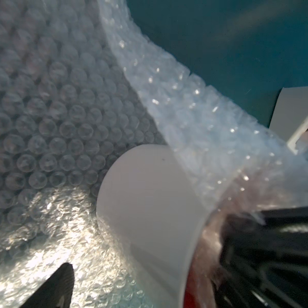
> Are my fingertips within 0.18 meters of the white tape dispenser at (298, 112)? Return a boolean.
False
